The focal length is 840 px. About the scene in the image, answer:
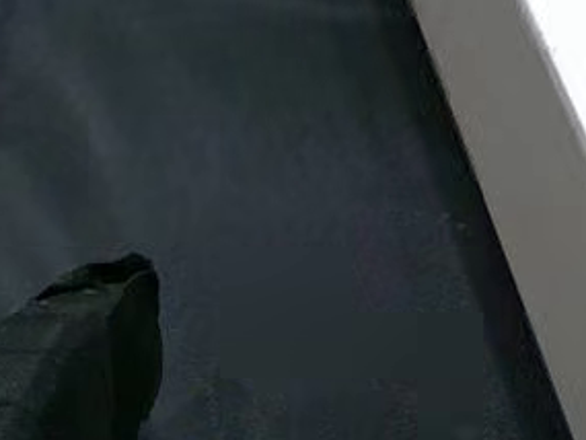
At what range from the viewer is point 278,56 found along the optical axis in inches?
6.08

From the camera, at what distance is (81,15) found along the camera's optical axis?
0.492ft

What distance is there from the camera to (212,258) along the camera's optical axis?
13.1 cm

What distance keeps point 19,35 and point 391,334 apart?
0.081 m

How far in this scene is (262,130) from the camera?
14.5cm

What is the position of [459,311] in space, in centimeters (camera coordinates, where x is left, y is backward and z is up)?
(-2.8, -13.8, -1.5)

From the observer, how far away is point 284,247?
13.5 centimetres

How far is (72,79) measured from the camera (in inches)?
5.64

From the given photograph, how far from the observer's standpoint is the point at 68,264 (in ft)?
0.415

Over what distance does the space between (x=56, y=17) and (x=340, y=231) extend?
0.206 feet

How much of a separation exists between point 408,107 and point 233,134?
36mm

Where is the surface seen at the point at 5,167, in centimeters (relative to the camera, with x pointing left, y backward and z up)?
(4.5, -13.4, 0.8)

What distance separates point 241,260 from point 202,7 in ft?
0.170

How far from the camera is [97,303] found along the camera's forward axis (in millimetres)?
92

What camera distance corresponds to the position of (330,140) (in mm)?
149

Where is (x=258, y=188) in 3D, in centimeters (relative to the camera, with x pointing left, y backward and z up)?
(0.5, -13.9, 0.5)

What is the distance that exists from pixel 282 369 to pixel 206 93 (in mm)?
50

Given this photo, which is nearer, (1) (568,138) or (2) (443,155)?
(1) (568,138)

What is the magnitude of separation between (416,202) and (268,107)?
0.031 m
